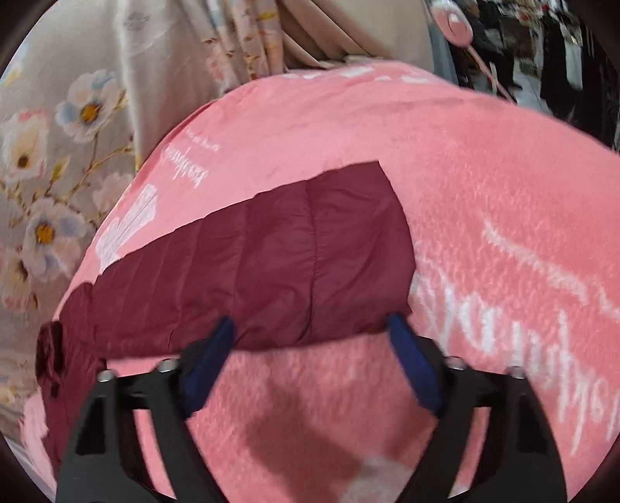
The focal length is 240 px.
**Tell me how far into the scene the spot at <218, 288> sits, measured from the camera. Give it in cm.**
17.3 centimeters

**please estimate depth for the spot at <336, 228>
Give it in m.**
0.155 meters

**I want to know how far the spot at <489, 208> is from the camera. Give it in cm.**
11.9 centimeters

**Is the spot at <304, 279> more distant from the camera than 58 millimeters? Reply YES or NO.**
YES

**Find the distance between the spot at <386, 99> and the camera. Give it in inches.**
9.7 inches

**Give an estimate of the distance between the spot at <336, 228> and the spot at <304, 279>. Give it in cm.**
4.0 centimeters

